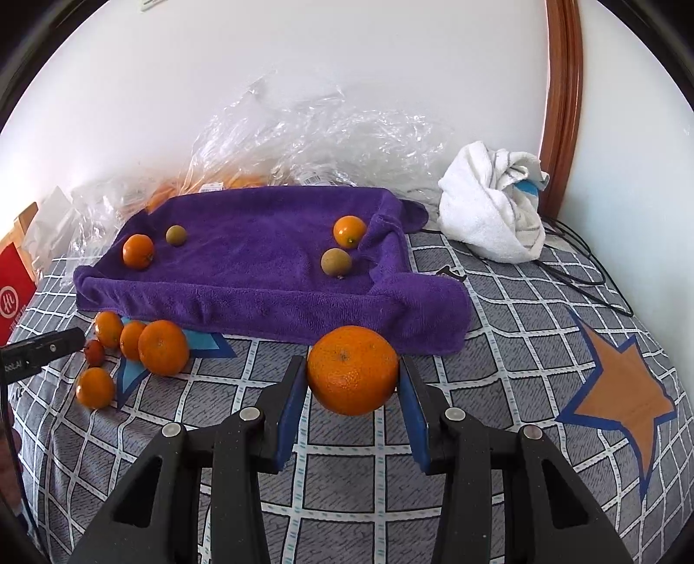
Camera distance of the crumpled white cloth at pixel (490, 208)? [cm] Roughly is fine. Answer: Close to 23 cm.
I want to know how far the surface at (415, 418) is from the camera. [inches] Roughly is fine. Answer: Estimated at 3 in.
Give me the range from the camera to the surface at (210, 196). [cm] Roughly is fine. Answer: It's roughly 32 cm from the lens.
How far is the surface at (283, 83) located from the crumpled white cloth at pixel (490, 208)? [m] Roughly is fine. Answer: Looks like 0.39 m.
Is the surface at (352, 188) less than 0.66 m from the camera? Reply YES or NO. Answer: YES
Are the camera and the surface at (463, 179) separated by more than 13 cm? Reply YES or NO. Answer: YES
